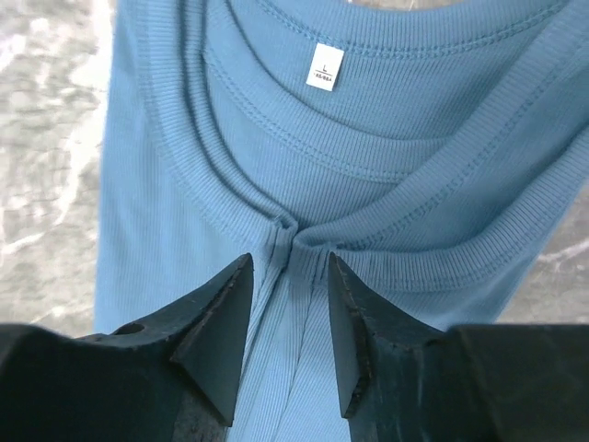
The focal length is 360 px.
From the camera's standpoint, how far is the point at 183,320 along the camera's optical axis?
3.17 inches

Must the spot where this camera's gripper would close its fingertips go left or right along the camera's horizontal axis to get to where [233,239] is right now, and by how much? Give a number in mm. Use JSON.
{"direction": "left", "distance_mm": 28}

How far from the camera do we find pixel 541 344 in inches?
1.28

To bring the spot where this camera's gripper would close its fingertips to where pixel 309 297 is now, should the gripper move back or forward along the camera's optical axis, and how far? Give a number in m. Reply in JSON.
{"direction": "forward", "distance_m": 0.022}

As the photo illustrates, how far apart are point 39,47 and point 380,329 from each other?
0.195 metres

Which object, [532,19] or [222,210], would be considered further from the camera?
[222,210]

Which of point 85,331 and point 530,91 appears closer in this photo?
point 530,91

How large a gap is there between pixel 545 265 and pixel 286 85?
14.0 cm

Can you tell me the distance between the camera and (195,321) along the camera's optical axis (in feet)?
0.263

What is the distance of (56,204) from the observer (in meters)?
0.188

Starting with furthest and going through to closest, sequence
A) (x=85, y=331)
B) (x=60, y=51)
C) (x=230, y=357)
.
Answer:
(x=85, y=331) > (x=60, y=51) > (x=230, y=357)

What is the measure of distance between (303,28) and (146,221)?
0.385 feet

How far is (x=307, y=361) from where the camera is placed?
0.593 ft

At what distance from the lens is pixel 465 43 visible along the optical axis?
0.464 feet

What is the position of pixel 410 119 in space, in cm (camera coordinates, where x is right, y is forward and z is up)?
(4.6, 15.2, 4.2)

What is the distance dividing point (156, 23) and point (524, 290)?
0.203 m

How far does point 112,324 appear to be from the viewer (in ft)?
0.657

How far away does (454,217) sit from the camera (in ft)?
0.519

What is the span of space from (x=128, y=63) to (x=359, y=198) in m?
0.121

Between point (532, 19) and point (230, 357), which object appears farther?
point (532, 19)

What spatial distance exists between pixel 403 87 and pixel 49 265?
0.676 ft

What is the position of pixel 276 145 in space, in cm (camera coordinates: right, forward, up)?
(-1.1, 16.3, 3.3)

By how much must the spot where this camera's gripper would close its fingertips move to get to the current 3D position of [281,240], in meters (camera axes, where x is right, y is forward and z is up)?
(-0.004, 0.017, 0.009)

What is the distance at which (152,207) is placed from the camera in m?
0.180

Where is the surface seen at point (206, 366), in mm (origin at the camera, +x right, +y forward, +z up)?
(-21, 81, -33)

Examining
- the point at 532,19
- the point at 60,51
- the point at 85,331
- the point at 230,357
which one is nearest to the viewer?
the point at 230,357

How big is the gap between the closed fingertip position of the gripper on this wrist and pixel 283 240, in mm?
19
